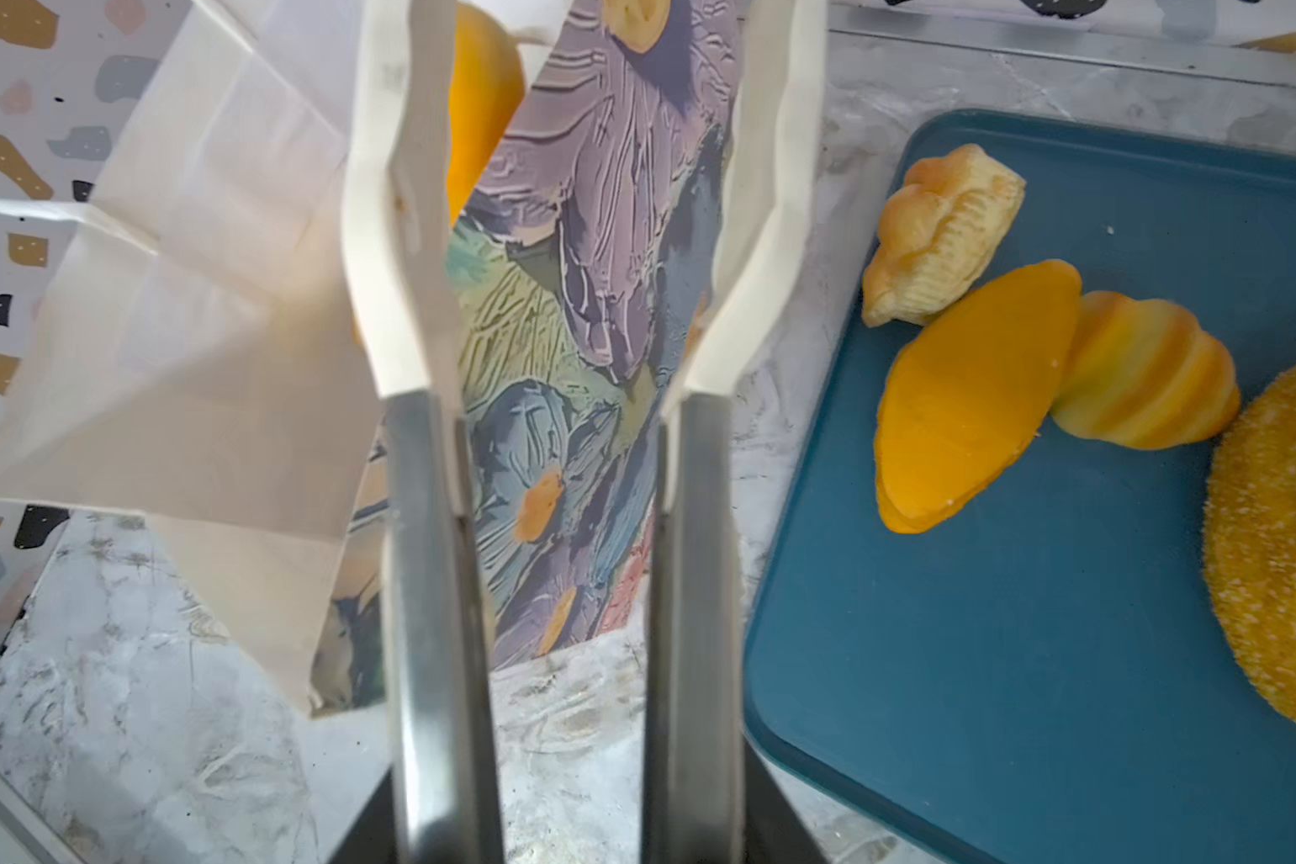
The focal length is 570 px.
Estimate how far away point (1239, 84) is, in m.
0.33
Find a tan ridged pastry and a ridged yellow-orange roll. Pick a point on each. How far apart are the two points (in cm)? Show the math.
Tan ridged pastry: at (950, 213), depth ~ 26.9 cm
Ridged yellow-orange roll: at (1146, 392), depth ~ 26.0 cm
Difference across the image ~ 11.6 cm
Depth difference = 26.9 - 26.0 = 0.9 cm
Distance = sqrt(difference across the image**2 + depth difference**2) = sqrt(11.6**2 + 0.9**2) = 11.6 cm
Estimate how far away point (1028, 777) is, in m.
0.27
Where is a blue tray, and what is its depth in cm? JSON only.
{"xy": [995, 675], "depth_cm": 28.2}
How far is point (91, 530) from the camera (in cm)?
46.4
